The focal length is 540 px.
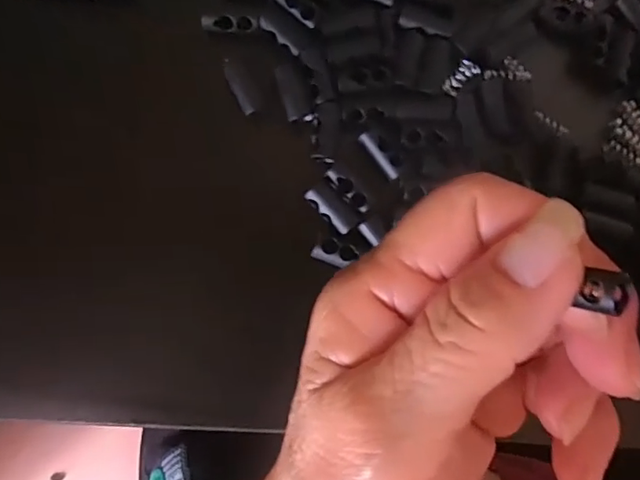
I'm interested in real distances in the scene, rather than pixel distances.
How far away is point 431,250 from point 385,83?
0.237 feet

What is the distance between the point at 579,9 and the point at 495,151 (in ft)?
0.185

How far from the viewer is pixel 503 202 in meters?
0.123

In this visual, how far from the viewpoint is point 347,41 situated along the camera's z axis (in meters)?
0.175

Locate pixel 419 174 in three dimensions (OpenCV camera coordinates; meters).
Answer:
(0.033, -0.022, 0.175)

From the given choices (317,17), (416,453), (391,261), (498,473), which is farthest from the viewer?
(498,473)

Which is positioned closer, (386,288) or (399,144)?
(386,288)

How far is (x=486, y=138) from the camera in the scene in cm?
17.5

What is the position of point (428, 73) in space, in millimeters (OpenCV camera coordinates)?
(36, -55, 175)

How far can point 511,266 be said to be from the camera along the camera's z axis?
111mm

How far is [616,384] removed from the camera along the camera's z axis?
4.82 inches

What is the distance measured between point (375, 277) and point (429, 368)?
0.027 m

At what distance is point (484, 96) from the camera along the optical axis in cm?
17.6

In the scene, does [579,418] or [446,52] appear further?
[446,52]

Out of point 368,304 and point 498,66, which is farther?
point 498,66

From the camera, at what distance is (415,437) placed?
106 mm

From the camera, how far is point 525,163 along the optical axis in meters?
0.176

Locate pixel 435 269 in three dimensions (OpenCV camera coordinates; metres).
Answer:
(0.027, 0.007, 0.125)

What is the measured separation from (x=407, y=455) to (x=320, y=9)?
13.7 centimetres

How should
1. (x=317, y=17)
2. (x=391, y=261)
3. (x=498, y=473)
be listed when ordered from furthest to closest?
(x=498, y=473), (x=317, y=17), (x=391, y=261)

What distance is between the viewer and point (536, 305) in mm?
106

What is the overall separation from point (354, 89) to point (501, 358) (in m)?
0.102

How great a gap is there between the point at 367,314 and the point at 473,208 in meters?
0.035
